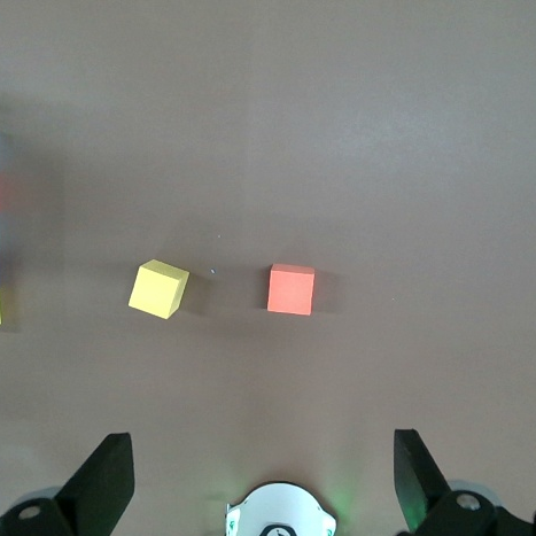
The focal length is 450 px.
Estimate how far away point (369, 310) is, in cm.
69.0
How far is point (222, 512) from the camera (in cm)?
77.5
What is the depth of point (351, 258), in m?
0.675
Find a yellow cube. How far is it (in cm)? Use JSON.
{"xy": [158, 287], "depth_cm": 63.2}
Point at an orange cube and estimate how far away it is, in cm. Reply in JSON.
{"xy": [292, 281], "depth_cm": 62.5}
